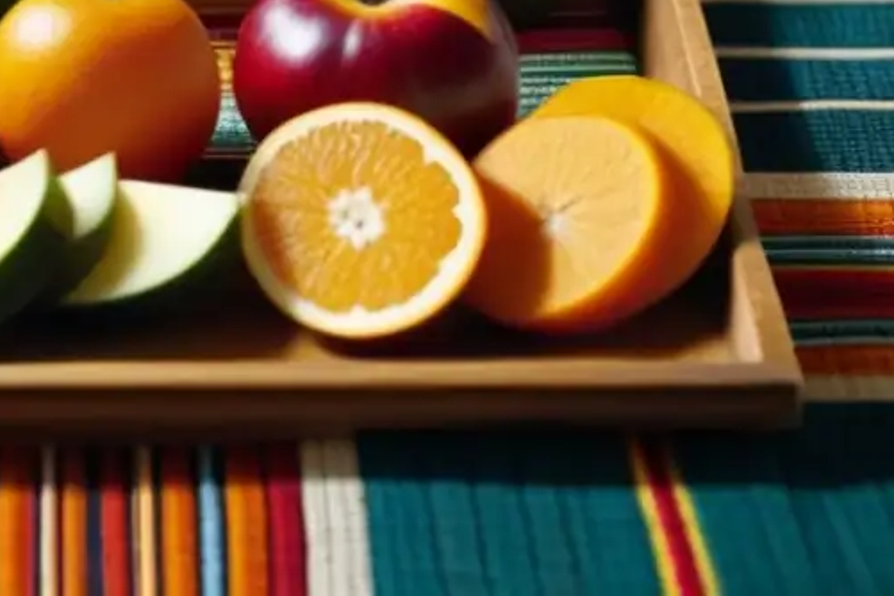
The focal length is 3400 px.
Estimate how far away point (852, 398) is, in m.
1.04
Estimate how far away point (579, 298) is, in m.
1.01
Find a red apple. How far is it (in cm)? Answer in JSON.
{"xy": [379, 45], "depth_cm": 106.2}
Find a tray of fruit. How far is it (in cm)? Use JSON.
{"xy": [31, 99], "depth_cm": 106.0}
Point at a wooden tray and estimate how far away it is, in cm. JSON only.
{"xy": [20, 372], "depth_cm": 99.5}
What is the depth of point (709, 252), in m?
1.04
